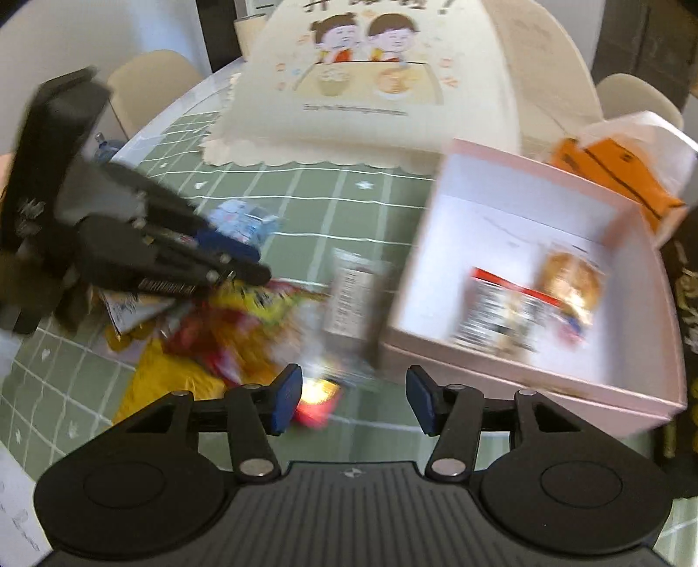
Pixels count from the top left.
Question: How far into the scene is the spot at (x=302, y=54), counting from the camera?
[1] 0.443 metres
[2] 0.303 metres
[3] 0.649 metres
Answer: [2]

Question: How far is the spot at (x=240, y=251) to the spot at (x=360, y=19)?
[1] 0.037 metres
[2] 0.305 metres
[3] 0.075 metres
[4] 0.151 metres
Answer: [2]

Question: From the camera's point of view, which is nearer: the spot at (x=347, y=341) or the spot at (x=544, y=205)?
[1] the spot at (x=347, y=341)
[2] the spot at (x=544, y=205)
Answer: [1]

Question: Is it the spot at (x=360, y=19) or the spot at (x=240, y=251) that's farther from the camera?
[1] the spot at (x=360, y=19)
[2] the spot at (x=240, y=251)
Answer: [1]

